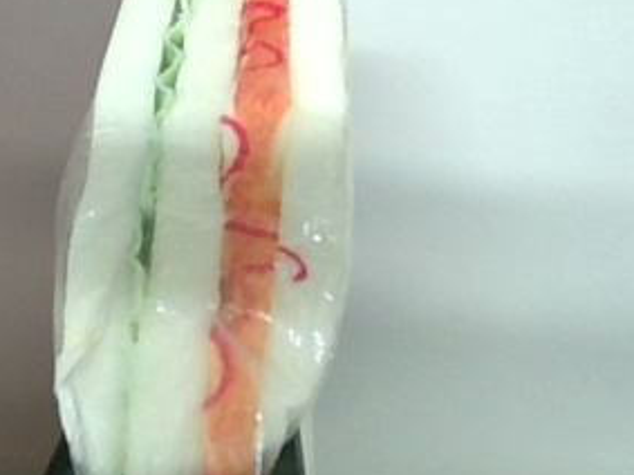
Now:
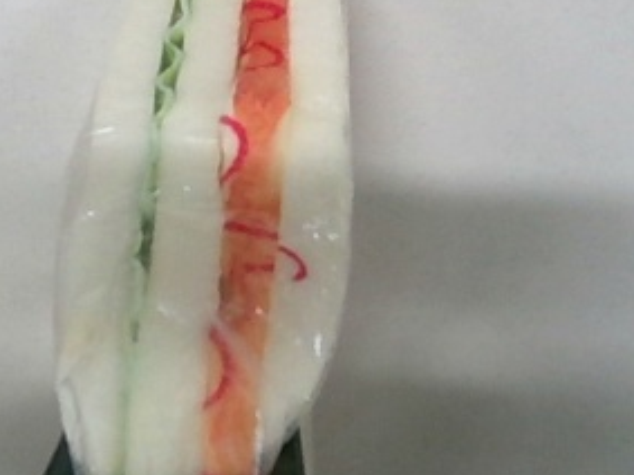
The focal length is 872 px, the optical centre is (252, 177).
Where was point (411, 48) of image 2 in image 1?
[622, 119]
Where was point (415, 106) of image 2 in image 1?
[621, 154]
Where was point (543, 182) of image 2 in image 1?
out of view
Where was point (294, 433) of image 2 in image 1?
on the gripper
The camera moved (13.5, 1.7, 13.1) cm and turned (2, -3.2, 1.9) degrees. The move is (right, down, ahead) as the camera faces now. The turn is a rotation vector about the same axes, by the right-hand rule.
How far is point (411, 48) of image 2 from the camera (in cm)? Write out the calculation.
Same point in image 1: (622, 119)
Lens distortion: small
Corrected for the turn = (622, 119) rotated by (-2, 3.2, -1.9) degrees = (678, 135)
Shift in x = 678 - 411 = 267 px
Pixels from centre = 678 - 252 = 426 px
Depth = (focal length · move right - pixels from centre · move ahead) / shift = (872 · 13.5 - 426 · 13.1) / 267 = (11772 - 5580.6) / 267 = 6191.4 / 267 = 23.2 cm
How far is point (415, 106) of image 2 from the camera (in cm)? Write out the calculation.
Same point in image 1: (621, 154)
Lens distortion: small
Corrected for the turn = (621, 154) rotated by (-2, 3.2, -1.9) degrees = (679, 171)
Shift in x = 679 - 415 = 264 px
Pixels from centre = 679 - 252 = 427 px
Depth = (focal length · move right - pixels from centre · move ahead) / shift = (872 · 13.5 - 427 · 13.1) / 264 = (11772 - 5593.7) / 264 = 6178.3 / 264 = 23.4 cm
